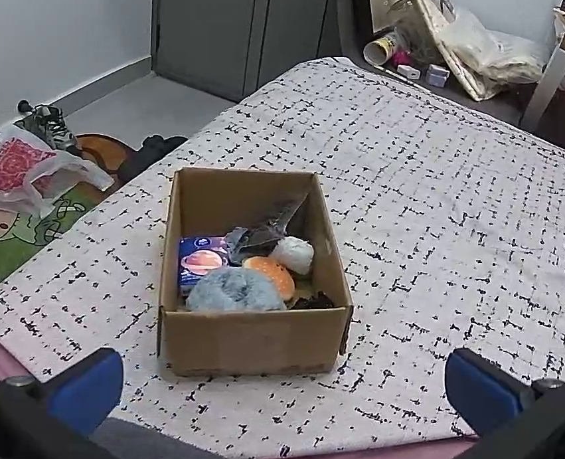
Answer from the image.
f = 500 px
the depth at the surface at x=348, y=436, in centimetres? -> The distance between the lens and the surface at x=348, y=436 is 37.9 centimetres.
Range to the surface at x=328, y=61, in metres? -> Measured from the camera, the surface at x=328, y=61 is 1.008 metres away.
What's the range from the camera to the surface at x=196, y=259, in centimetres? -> In this image, the depth of the surface at x=196, y=259 is roughly 49.8 centimetres.
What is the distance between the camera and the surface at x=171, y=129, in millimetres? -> From where the picture was taken, the surface at x=171, y=129 is about 1612 millimetres away.
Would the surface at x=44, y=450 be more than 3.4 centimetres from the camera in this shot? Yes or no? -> Yes
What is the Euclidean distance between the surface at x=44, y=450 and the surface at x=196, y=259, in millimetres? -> The real-world distance between the surface at x=44, y=450 and the surface at x=196, y=259 is approximately 433 millimetres.
